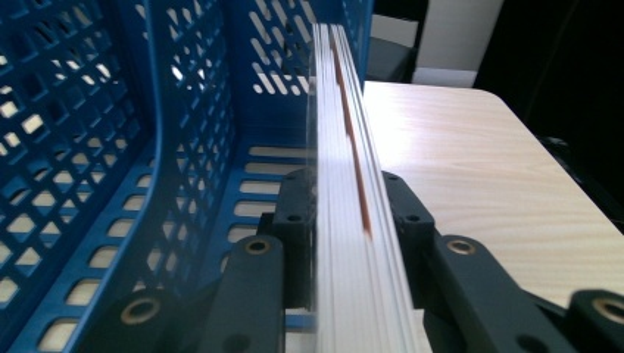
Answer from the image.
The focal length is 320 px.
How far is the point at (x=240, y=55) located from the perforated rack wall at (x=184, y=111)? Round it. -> ~0.11 meters
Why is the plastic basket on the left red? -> It's blue, not red.
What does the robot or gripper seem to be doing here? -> It seems to be putting a thin, white, layered item into a blue basket or taking it out.
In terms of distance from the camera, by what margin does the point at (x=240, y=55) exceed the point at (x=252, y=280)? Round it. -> ~0.19 meters
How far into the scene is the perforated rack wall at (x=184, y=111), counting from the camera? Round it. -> ~0.16 meters
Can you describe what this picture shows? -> A dark gripper holds a thin white stack of what look like sheets or pages beside a blue perforated plastic basket on a light wood-grain table.
